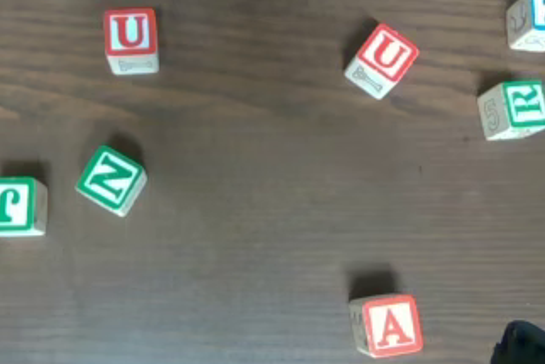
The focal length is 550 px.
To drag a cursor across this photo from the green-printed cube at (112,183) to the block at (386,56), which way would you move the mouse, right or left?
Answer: Right
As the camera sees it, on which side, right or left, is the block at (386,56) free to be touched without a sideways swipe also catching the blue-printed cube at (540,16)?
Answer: Left
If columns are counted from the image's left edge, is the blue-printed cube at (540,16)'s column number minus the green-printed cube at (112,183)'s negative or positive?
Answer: Positive
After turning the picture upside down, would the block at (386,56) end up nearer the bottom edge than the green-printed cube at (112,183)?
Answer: Yes
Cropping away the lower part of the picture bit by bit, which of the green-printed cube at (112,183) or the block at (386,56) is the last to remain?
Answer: The block
